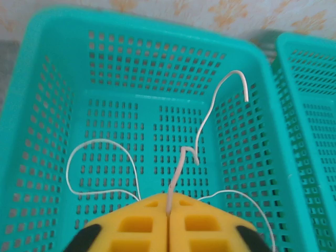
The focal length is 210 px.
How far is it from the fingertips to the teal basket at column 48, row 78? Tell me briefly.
The teal basket at column 48, row 78 lies roughly 174 mm from the fingertips.
